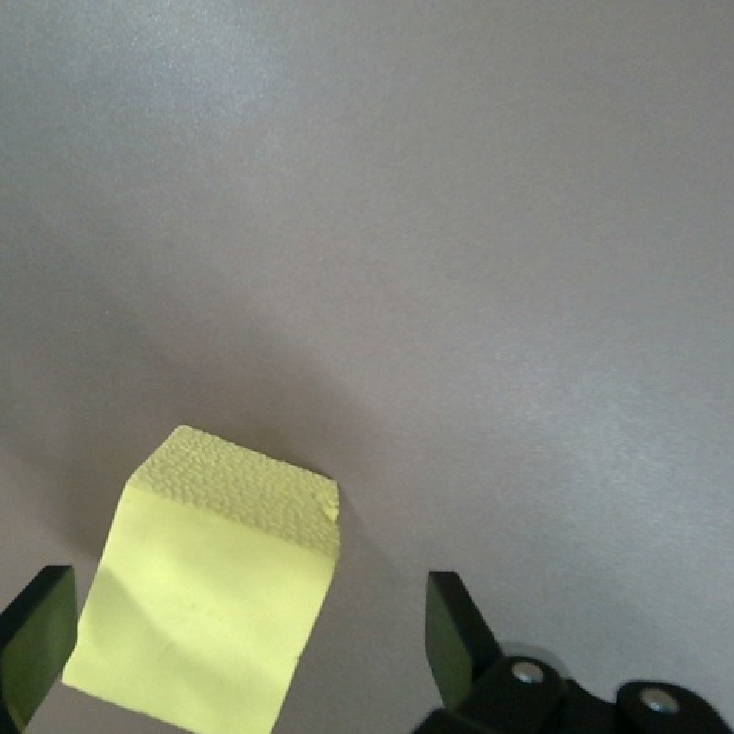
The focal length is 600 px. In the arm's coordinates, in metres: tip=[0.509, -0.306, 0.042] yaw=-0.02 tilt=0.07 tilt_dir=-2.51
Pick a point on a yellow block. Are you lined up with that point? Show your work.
Yellow block: at (214, 576)
Going straight down, the gripper lands at: (252, 601)
Error right in the image ≈ -0.008 m
Error up in the image ≈ 0.012 m
Image right, in the arm's axes = (cos(yaw), sin(yaw)) = (cos(-0.02), sin(-0.02)) = (1.000, -0.020)
Image up, in the arm's axes = (-sin(yaw), cos(yaw)) = (0.020, 1.000)
Move = error right × image right + error up × image up = -0.008 × (1.000, -0.020) + 0.012 × (0.020, 1.000) = (-0.008, 0.012) m
New position = tip + move = (0.509, -0.306) + (-0.008, 0.012) = (0.501, -0.294) m
Distance to move = √((-0.008)² + 0.012²) = 0.014 m
Lined up (within 0.02 m)? 0.014 < 0.02, so yes
